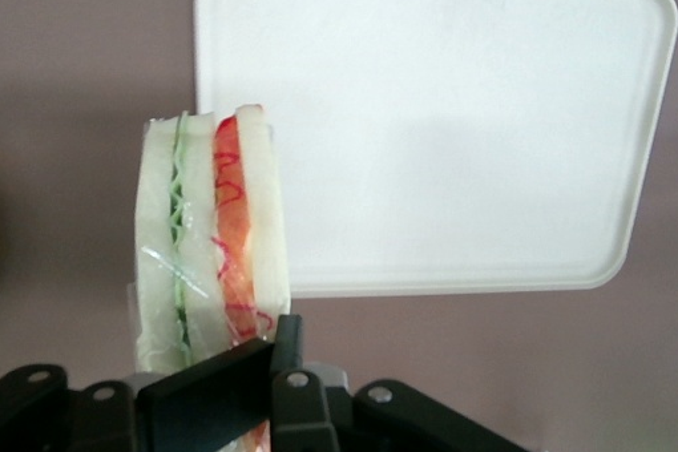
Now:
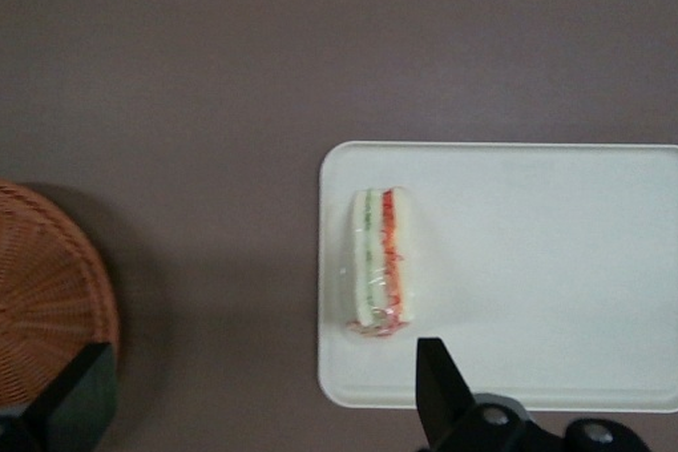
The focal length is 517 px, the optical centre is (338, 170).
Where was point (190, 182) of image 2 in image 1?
[2, 9]
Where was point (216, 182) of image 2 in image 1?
[42, 10]
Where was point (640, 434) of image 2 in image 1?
[555, 305]
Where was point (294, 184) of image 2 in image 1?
[159, 16]
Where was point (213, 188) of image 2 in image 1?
[39, 18]
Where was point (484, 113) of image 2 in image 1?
out of view
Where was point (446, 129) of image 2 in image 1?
out of view
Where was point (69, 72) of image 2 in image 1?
out of view
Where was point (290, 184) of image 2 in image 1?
[153, 16]
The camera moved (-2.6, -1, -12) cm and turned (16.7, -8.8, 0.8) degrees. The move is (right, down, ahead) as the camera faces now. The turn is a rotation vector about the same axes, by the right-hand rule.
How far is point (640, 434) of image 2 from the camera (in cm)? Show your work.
In image 1: (555, 305)
Lens distortion: small
Corrected for the turn = (555, 305) rotated by (-16.7, 8.8, -0.8) degrees = (699, 503)
Disparity in y = 503 - 434 = 69 px
Pixels from centre = 503 - 170 = 333 px
Depth = (focal length * move down - pixels from centre * move ahead) / disparity = (517 * (-1) - 333 * (-12)) / 69 = (-517 - (-3996)) / 69 = 3479 / 69 = 50.4 cm
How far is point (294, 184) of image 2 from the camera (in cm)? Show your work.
In image 1: (159, 16)
Lens distortion: small
Corrected for the turn = (159, 16) rotated by (-16.7, 8.8, -0.8) degrees = (249, 176)
Disparity in x = 249 - 294 = -45 px
Pixels from centre = 249 - 338 = -89 px
Depth = (focal length * move right - pixels from centre * move ahead) / disparity = (517 * (-2.6) - (-89) * (-12)) / (-45) = (-1344.2 - 1068) / (-45) = -2412.2 / (-45) = 53.6 cm
